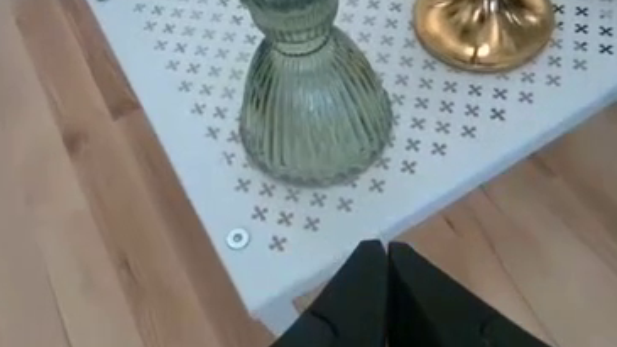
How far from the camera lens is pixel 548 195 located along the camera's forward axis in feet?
1.259

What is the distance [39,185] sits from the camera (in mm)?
443

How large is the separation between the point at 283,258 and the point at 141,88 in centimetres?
11.6

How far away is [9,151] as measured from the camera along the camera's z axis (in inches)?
18.20

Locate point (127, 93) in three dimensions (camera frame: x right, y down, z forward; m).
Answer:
(-0.153, -0.067, 0.476)

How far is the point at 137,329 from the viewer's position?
377 millimetres

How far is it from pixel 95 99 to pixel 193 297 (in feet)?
0.667

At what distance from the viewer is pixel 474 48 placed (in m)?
0.248

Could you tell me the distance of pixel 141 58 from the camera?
28.3cm

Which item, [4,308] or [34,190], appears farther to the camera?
[34,190]

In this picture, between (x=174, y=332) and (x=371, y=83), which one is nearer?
(x=371, y=83)

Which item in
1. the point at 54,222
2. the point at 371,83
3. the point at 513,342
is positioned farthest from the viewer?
the point at 54,222

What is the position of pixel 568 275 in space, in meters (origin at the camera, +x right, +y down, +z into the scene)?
(0.172, 0.067, 0.356)

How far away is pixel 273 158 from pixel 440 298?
0.161 m

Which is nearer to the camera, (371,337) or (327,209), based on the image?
(371,337)

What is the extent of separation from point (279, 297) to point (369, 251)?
0.124 metres

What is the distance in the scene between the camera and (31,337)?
384 mm

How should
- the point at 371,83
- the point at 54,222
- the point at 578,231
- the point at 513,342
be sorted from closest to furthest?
the point at 513,342 < the point at 371,83 < the point at 578,231 < the point at 54,222

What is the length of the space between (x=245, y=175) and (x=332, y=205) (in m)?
0.041

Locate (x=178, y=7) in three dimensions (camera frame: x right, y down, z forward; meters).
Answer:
(-0.069, -0.088, 0.297)

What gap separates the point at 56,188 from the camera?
43.9 cm

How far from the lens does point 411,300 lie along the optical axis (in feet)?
0.254

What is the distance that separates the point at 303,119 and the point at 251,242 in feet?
0.181
